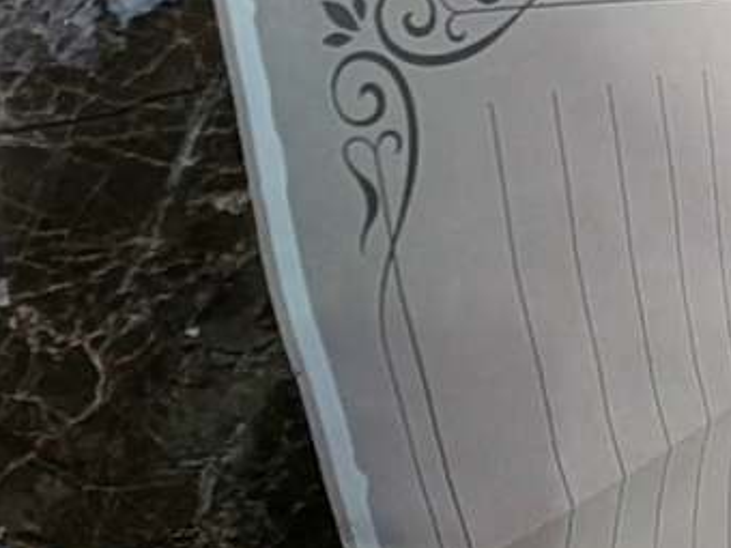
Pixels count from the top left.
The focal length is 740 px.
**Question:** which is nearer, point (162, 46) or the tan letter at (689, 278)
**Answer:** point (162, 46)

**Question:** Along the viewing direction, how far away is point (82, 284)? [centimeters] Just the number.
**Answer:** 9.3

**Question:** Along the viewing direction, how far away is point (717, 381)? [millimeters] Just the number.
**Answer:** 132

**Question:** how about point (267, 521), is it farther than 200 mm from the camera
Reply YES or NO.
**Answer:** NO

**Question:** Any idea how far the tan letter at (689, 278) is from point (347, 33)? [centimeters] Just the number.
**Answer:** 7.5

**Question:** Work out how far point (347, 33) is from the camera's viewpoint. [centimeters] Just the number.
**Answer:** 10.1

